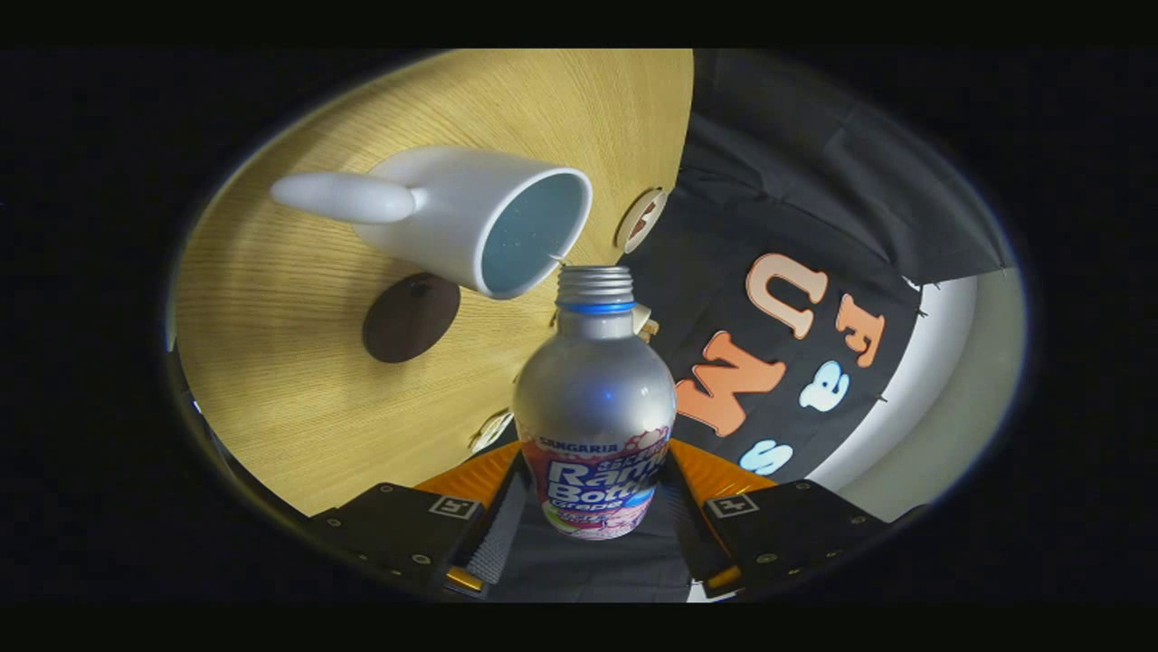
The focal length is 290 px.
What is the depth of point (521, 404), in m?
0.10
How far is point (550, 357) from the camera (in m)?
0.10
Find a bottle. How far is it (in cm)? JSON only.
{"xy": [594, 398], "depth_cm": 9.2}
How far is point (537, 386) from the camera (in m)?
0.10
